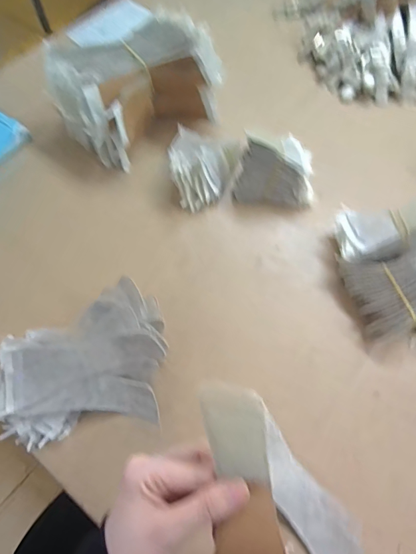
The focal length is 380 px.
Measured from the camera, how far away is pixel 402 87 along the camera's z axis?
60.3 cm

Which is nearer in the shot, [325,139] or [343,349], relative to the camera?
[343,349]

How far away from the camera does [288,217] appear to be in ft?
1.70

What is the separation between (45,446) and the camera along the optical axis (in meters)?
0.39

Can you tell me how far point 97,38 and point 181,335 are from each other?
0.54 meters

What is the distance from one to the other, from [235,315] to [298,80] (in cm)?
42.9

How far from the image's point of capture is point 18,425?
38.6cm

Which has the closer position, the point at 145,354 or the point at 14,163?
the point at 145,354

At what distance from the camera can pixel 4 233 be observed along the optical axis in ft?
1.71

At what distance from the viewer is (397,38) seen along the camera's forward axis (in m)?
0.60

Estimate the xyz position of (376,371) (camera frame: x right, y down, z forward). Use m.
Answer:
(0.191, 0.107, 0.429)

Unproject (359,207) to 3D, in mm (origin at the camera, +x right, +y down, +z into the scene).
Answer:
(208, -96, 520)

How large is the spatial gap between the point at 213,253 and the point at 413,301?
0.788 ft

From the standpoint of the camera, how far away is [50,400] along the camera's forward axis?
38.6 centimetres

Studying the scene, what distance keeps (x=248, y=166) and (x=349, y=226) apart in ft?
0.50

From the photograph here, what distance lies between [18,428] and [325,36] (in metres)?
0.73

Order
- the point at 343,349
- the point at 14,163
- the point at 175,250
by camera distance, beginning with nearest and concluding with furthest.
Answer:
the point at 343,349 → the point at 175,250 → the point at 14,163

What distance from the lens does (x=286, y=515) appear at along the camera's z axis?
360 millimetres

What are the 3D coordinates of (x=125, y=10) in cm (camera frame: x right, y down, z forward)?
(-15.1, -48.8, 69.1)

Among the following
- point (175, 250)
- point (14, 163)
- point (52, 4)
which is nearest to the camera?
point (175, 250)

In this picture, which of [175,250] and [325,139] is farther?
[325,139]

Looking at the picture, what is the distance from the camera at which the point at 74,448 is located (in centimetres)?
39.5

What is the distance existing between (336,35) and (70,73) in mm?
432
